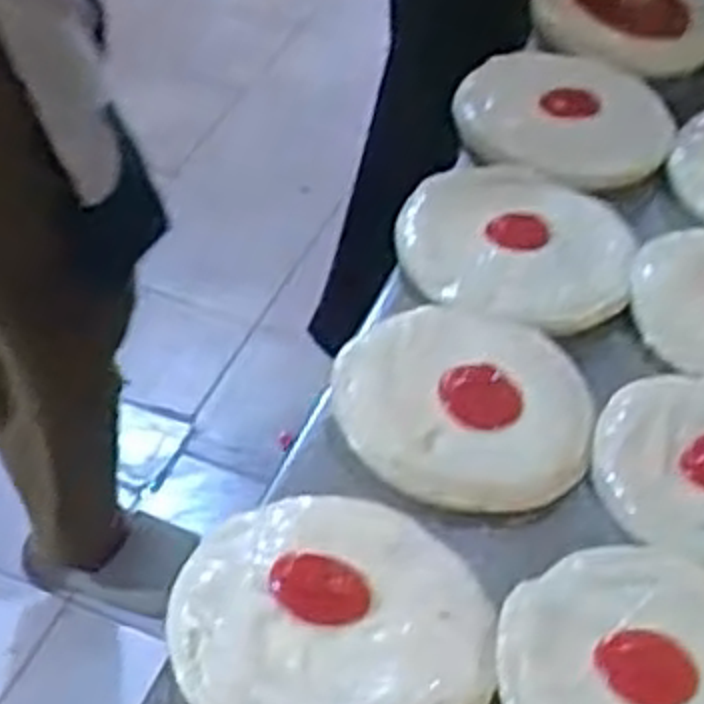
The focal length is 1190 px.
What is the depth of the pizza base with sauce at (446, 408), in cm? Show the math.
Opposite edges: (331, 408), (596, 410)
Physical span ~ 15.0 cm
Apparent span = sqrt((596 - 331)**2 + (410 - 408)**2) = 265 px
Distance = focal length * physical span / apparent span = 1190 * 15.0 / 265 = 67.4 cm
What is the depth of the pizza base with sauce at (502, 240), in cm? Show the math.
Opposite edges: (398, 216), (629, 280)
Physical span ~ 15.6 cm
Apparent span = sqrt((629 - 398)**2 + (280 - 216)**2) = 240 px
Distance = focal length * physical span / apparent span = 1190 * 15.6 / 240 = 77.3 cm
